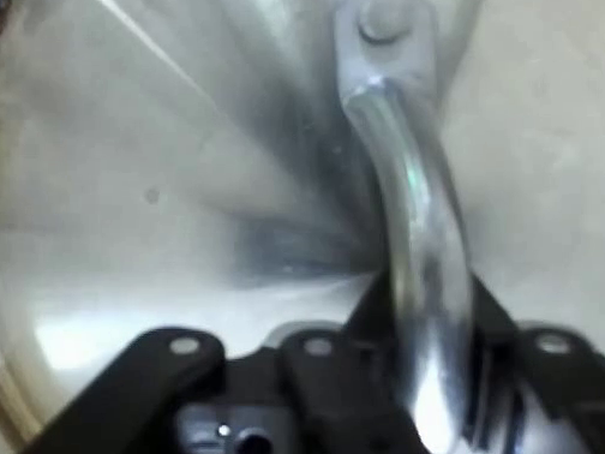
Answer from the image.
depth from camera for the lid @ (159, 168)
Round it. Write numbers in words.
=> Seventeen centimetres.
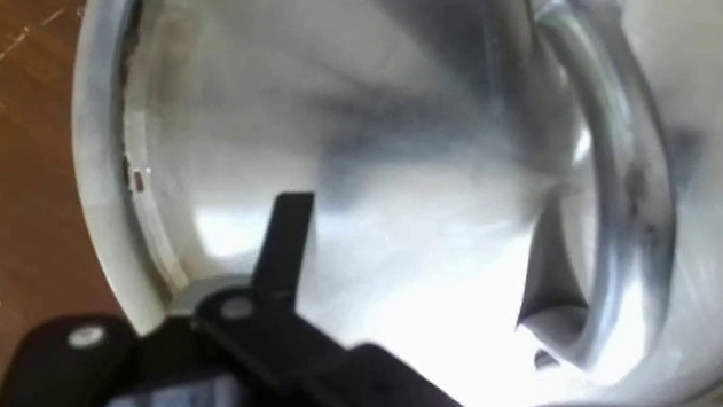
depth from camera for the arched metal handle @ (638, 190)
Round it. Write numbers in words.
=> Fifteen centimetres.
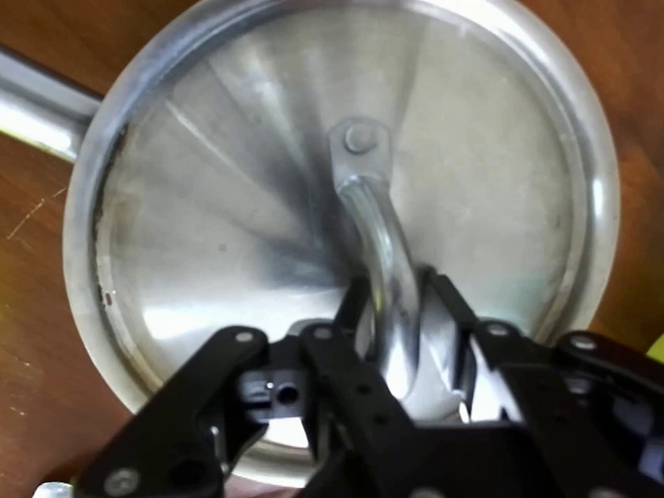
depth from camera for the lid @ (189, 229)
Round it. Write numbers in words.
=> Seventeen centimetres.
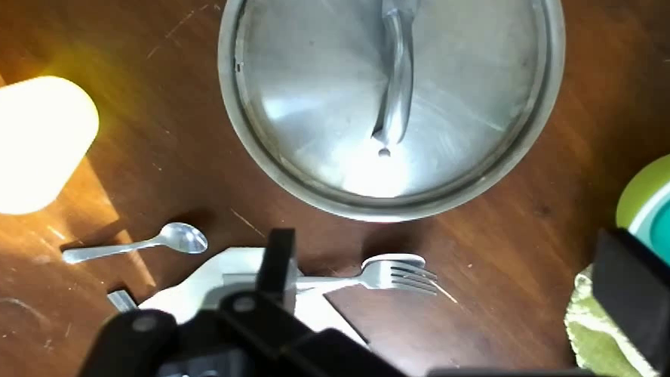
depth from camera for the point at (321, 97)
Round it. Write numbers in words.
=> Thirty-two centimetres.
